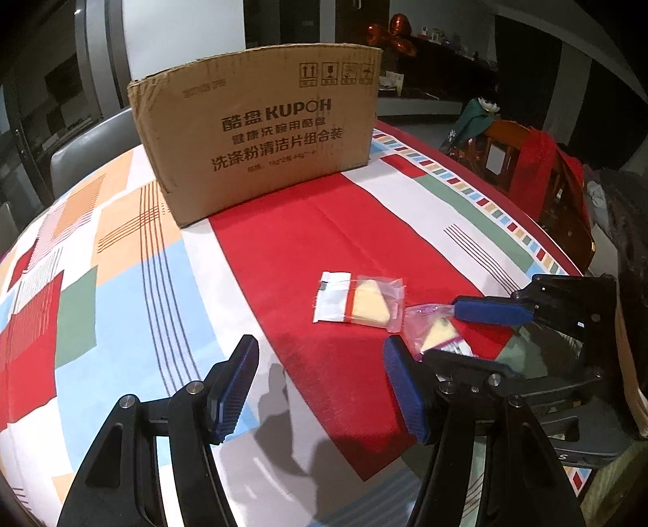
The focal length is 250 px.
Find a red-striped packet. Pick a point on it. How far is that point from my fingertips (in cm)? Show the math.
Where the fingertips would meet: at (320, 340), depth ≈ 13.1 cm
Red-striped packet: at (356, 299), depth ≈ 16.5 cm
Ahead = object depth - fingertip depth = 16.5 - 13.1 = 3.4 cm
Right of the fingertips ≈ 2.4 cm
Down from the fingertips ≈ -1.9 cm
Distance = sqrt(ahead^2 + right^2 + down^2) = sqrt(3.4^2 + 2.4^2 + (-1.9)^2) = 4.6 cm
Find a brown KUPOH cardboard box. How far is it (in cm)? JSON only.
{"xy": [230, 129], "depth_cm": 17.0}
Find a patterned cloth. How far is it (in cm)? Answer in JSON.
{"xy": [116, 303], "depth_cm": 16.5}
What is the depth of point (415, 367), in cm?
8.7
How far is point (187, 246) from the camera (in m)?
0.204
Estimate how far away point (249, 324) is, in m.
0.159
